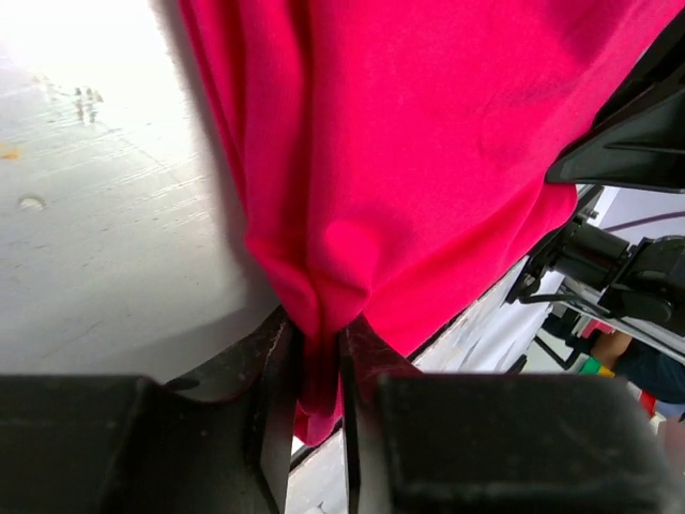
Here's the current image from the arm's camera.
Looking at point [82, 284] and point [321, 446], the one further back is point [321, 446].
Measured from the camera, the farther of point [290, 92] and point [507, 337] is point [507, 337].
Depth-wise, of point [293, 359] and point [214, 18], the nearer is point [214, 18].
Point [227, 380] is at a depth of 7.7 cm.
